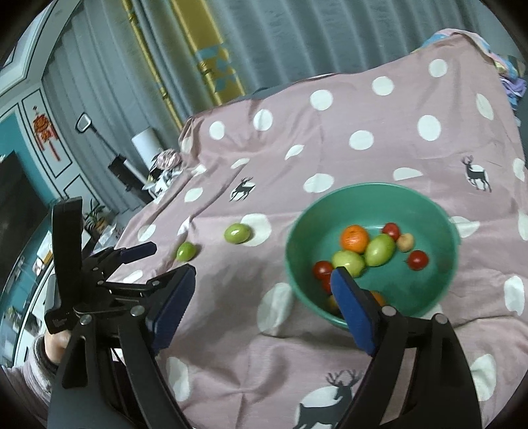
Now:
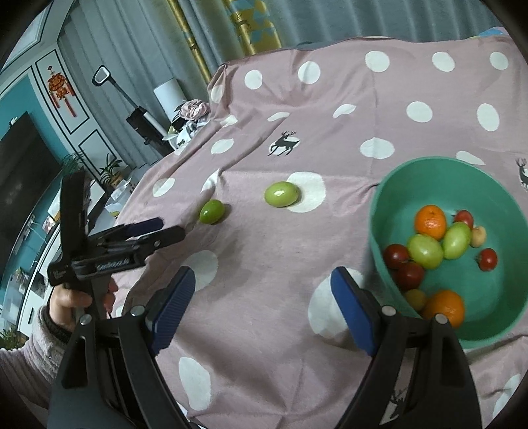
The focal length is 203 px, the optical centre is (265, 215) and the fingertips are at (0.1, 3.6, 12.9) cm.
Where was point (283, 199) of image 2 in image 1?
[238, 237]
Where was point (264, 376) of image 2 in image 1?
[225, 365]
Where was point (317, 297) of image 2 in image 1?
[263, 305]
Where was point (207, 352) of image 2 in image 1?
[185, 351]
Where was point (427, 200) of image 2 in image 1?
[352, 221]
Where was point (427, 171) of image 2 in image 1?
[346, 199]
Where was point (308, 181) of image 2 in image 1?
[256, 221]
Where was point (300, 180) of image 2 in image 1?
[250, 221]
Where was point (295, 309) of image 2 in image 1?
[247, 315]
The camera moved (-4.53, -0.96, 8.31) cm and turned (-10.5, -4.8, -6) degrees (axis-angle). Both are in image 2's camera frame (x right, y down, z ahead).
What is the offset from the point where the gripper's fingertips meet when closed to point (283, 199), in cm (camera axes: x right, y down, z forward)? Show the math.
Match in image 1: (238, 237)
Lens distortion: small
Corrected for the turn = (238, 237) rotated by (10.5, 4.8, 6) degrees = (255, 198)
Shift in x = 255 - 283 = -28 px
Pixels from centre = 255 - 265 = -10 px
Depth = (focal length × move right - pixels from centre × move ahead) / shift = (203 × (-4.53) - (-10) × 8.31) / (-28) = (-919.59 - (-83.1)) / (-28) = -836.49 / (-28) = 29.9 cm
Right of the camera = (x - centre x) × depth / focal length = (283 - 265) × 29.9 / 203 = 2.7 cm
Down from the camera = (y - centre y) × depth / focal length = (199 - 215) × 29.9 / 203 = -2.4 cm
Offset = (right, down, depth) - fingertips = (2.7, -2.4, 29.9) - (0.1, 3.6, 12.9) = (2.6, -6.0, 17.0) cm
Between the fingers? no
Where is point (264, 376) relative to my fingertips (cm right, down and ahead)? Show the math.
Match in image 1: (225, 365)
Lens distortion: significant, but it mostly cancels in the depth
Corrected for the turn = (225, 365) rotated by (10.5, 4.8, 6) degrees = (234, 309)
Shift in y = 309 - 376 = -67 px
Pixels from centre = 309 - 215 = 94 px
Depth = (focal length × move down - pixels from centre × move ahead) / shift = (203 × (-0.96) - 94 × 8.31) / (-67) = (-194.88 - 781.14) / (-67) = -976.02 / (-67) = 14.6 cm
Right of the camera ≈ -0.1 cm
Down from the camera ≈ 15.1 cm
Offset = (right, down, depth) - fingertips = (-0.1, 15.1, 14.6) - (0.1, 3.6, 12.9) = (-0.2, 11.5, 1.7) cm
Between the fingers? no
